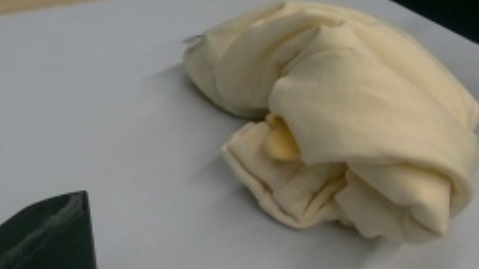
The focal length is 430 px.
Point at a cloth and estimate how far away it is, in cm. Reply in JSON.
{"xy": [356, 154], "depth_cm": 18.3}
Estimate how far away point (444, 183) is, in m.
0.191
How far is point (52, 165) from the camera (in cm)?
23.7
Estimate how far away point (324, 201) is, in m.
0.237
